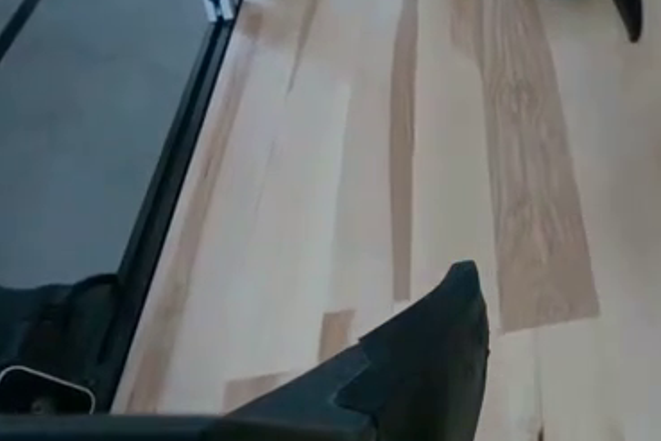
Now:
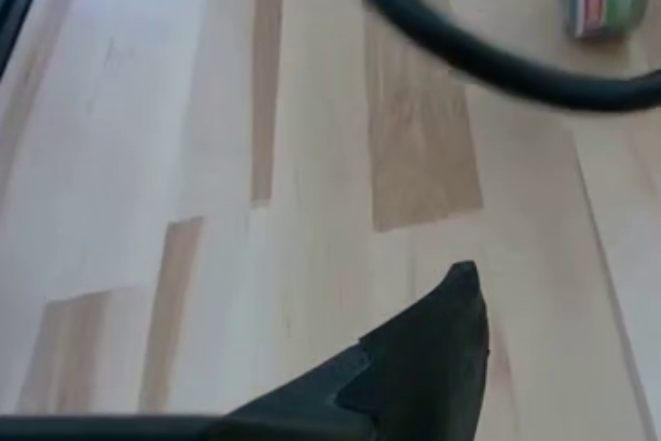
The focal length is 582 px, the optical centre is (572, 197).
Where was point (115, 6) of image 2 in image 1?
[274, 111]
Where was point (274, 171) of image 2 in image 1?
[413, 270]
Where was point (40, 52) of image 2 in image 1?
[215, 153]
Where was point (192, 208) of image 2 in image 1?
[344, 302]
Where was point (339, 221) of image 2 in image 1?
hidden
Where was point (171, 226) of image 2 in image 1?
[326, 316]
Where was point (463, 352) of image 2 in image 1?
on the gripper
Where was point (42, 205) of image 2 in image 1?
[220, 293]
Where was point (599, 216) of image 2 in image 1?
out of view
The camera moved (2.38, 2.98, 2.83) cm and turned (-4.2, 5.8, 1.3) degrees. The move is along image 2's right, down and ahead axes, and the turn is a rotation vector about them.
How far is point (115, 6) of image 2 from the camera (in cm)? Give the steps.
Same point in image 1: (274, 111)
Lens distortion: too large to triangulate
Depth ≈ 32.5 cm
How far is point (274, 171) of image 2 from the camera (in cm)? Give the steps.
Same point in image 1: (413, 270)
Lens distortion: small
Corrected for the turn = (413, 270) rotated by (4.2, -5.8, -1.3) degrees = (350, 233)
Disparity in x = 350 - 274 = 76 px
Pixels from centre = 350 - 572 = -222 px
Depth = (focal length · move right - pixels from centre · move ahead) / disparity = (582 · 2.38 - (-222) · 2.83) / 76 = (1385.16 - (-628.26)) / 76 = 2013.42 / 76 = 26.5 cm
